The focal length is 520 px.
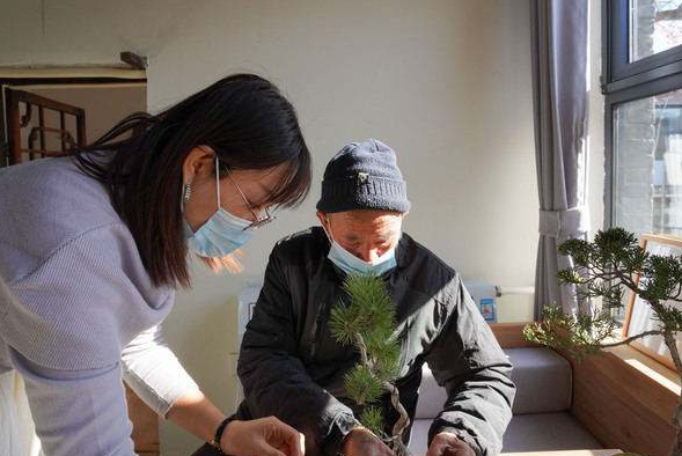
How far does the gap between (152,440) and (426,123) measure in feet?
7.66

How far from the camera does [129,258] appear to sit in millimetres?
833

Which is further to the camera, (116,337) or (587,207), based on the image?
(587,207)

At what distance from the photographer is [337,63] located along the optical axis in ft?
8.99

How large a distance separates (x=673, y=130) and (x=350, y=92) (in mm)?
1472

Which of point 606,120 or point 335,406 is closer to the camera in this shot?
point 335,406

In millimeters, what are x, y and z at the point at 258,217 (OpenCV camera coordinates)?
(-169, -22, 1079)

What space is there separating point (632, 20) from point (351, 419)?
89.2 inches

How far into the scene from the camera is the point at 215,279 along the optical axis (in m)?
2.79

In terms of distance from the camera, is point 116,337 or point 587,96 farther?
point 587,96

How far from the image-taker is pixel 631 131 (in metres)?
2.45

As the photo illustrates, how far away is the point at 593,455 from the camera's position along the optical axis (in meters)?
1.27

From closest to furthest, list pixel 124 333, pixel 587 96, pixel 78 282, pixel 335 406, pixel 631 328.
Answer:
pixel 78 282 < pixel 124 333 < pixel 335 406 < pixel 631 328 < pixel 587 96

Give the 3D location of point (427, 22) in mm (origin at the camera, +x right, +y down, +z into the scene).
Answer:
(445, -1049, 2727)

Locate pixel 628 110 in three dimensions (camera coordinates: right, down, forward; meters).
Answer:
(1.34, -0.55, 2.47)

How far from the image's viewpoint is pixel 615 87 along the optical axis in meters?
2.48

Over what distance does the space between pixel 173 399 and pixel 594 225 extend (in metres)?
2.25

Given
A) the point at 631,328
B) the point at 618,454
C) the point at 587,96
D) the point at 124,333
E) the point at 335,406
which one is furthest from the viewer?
the point at 587,96

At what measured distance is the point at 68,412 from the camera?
0.71 meters

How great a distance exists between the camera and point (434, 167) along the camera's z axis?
2.76 m

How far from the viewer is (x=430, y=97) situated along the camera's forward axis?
9.01ft

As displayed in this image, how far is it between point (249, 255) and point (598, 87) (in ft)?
6.39

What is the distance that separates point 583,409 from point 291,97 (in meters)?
2.01
